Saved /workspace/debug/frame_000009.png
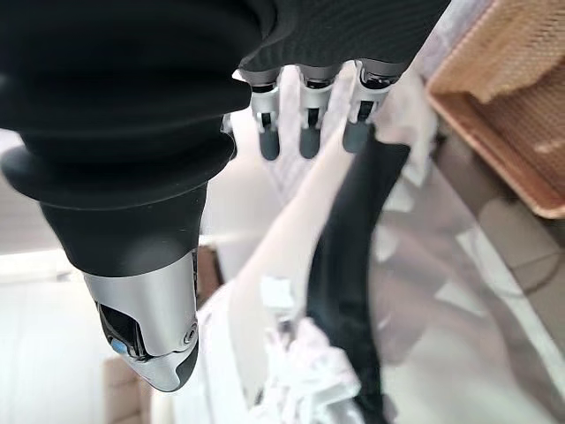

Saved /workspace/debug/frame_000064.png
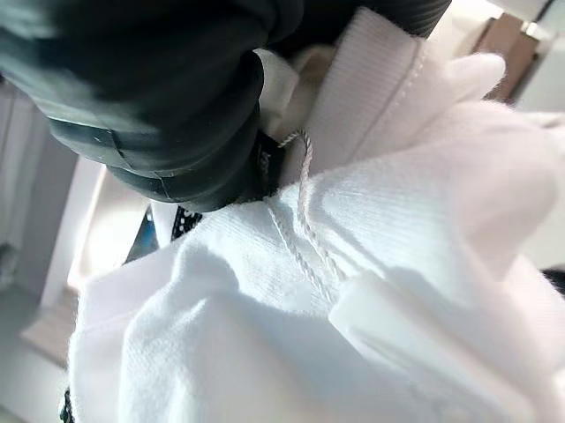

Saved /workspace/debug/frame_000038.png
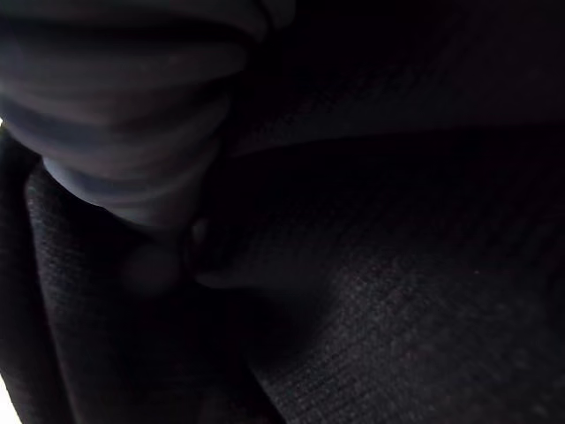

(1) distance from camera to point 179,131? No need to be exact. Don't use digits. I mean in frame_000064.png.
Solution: seven centimetres
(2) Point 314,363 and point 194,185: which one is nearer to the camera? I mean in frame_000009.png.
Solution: point 194,185
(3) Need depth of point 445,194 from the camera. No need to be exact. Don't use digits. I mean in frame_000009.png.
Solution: forty-six centimetres
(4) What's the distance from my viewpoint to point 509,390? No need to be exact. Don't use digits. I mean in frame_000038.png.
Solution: six centimetres
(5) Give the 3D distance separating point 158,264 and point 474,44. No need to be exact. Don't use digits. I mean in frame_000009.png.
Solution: fifty-six centimetres
